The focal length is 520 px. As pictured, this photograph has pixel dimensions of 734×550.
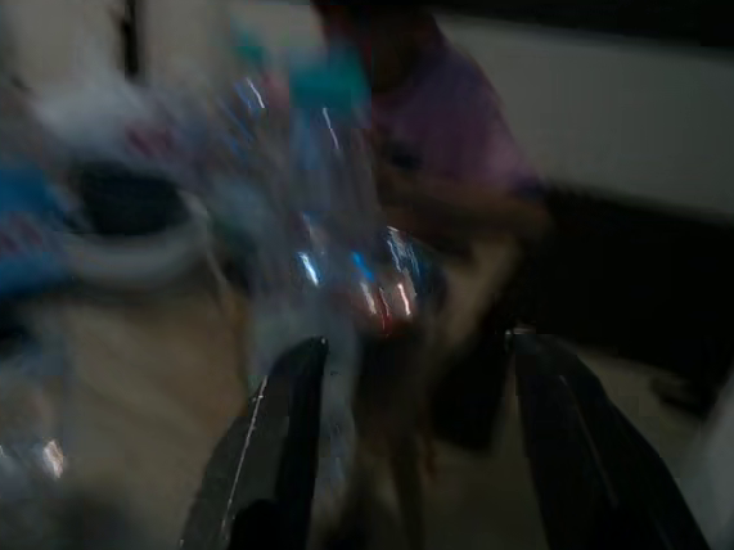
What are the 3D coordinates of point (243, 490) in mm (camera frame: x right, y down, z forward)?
(-16, 28, 68)

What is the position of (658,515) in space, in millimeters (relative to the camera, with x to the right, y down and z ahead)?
(37, 30, 65)

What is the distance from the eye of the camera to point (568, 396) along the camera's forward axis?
82mm

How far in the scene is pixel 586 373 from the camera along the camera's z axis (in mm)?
86

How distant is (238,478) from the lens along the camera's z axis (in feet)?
0.227

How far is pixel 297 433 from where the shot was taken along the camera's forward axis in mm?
81

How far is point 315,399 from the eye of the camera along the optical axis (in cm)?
9.5

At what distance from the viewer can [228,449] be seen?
7.4 centimetres

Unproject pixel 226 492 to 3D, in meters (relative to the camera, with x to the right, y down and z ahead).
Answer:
(-0.018, 0.028, 0.068)

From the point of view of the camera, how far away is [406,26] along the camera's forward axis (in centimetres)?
82.0

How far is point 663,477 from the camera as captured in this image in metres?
0.071

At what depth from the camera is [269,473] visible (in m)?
0.069
